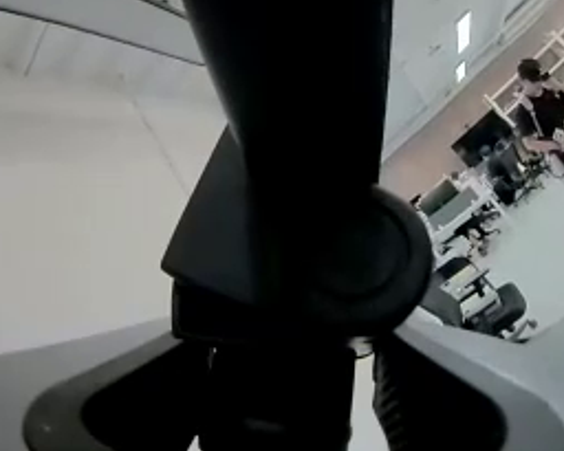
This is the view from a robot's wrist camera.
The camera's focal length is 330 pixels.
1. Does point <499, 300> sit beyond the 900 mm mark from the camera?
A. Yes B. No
A.
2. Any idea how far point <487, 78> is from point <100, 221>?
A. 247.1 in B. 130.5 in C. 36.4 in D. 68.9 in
A.
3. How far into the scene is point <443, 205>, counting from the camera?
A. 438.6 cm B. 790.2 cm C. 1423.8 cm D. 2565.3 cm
A.
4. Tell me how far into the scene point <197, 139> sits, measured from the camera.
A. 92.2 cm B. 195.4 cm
B.
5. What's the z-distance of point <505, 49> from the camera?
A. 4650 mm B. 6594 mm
A.
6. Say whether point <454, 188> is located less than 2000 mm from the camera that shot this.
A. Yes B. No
B.
